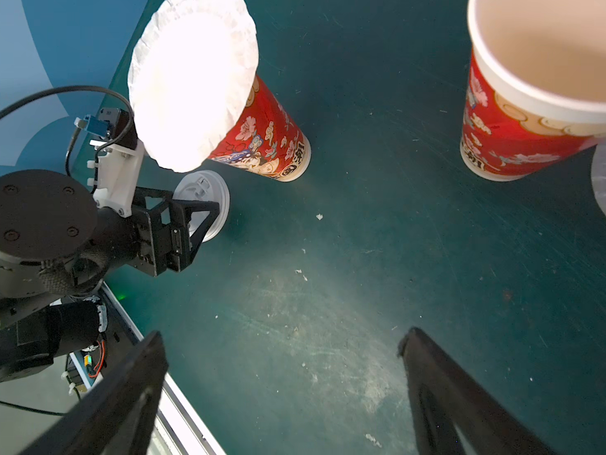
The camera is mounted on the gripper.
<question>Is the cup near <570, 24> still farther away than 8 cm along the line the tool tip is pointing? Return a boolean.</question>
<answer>false</answer>
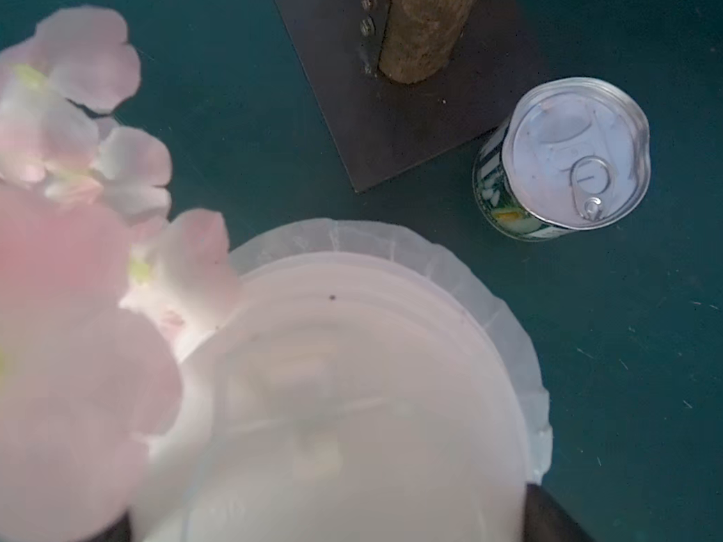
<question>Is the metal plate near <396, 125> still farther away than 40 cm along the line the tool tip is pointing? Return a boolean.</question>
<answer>false</answer>
